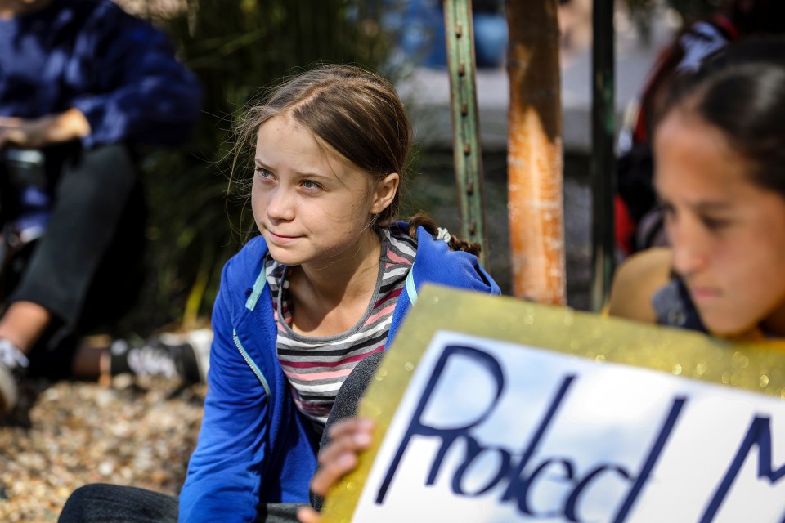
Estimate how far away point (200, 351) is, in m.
3.59
